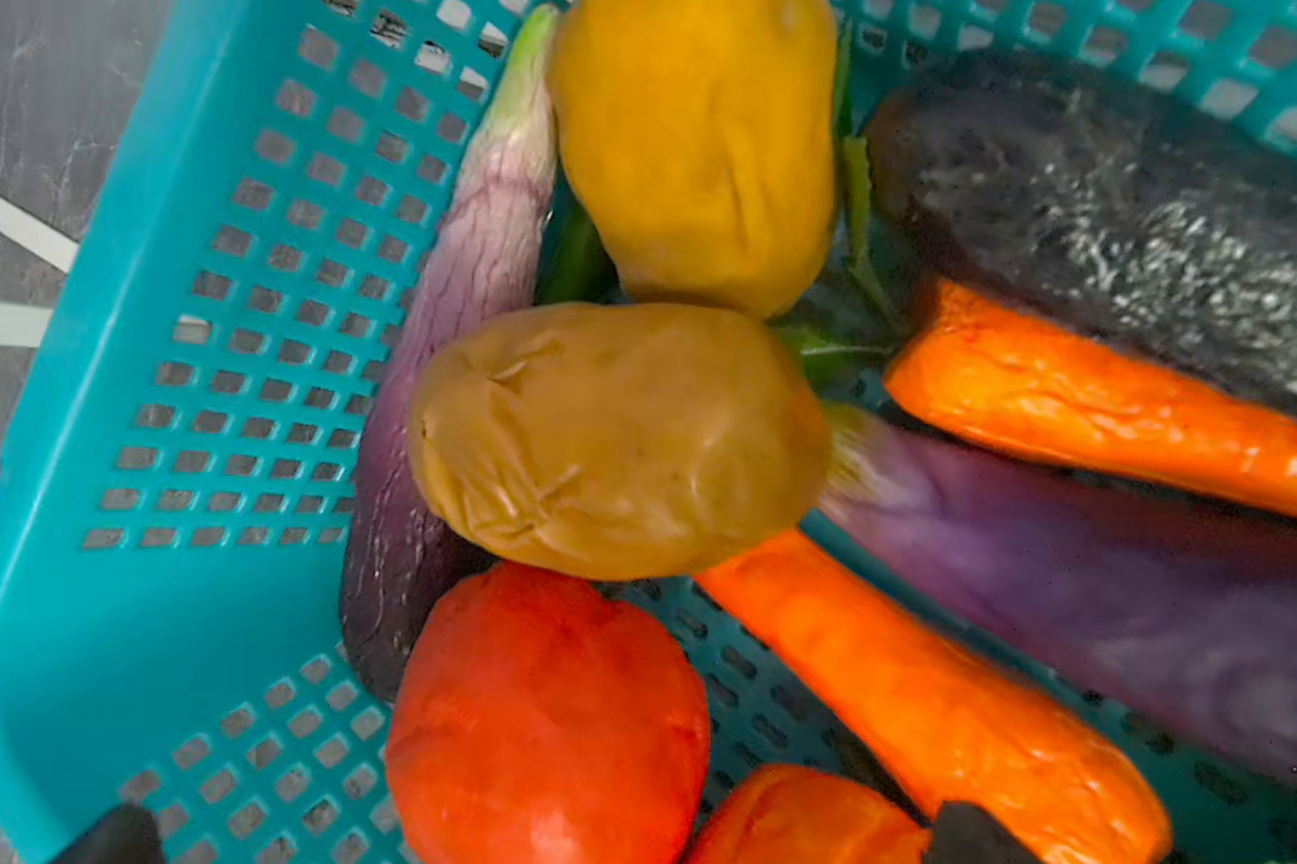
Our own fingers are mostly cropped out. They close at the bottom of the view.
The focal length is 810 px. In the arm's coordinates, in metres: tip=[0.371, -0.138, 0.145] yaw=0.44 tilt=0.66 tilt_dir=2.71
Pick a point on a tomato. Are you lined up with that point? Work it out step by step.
Tomato: pixel (544, 742)
Going straight down, the gripper lands at: (732, 627)
Gap right in the picture: about -0.026 m
Gap up in the picture: about -0.012 m
Picture right, in the arm's axes = (cos(yaw), sin(yaw)) = (cos(0.44), sin(0.44)) = (0.905, 0.426)
Picture up, in the arm's axes = (-sin(yaw), cos(yaw)) = (-0.426, 0.905)
Move = gap right * picture right + gap up * picture up = -0.026 * (0.905, 0.426) + (-0.012) * (-0.426, 0.905) = (-0.018, -0.022) m
Goal = tip + move = (0.371, -0.138) + (-0.018, -0.022) = (0.353, -0.160) m
Length of the move = sqrt((-0.018)^2 + (-0.022)^2) = 0.028 m
Lined up (within 0.02 m)? 0.028 >= 0.02, so no
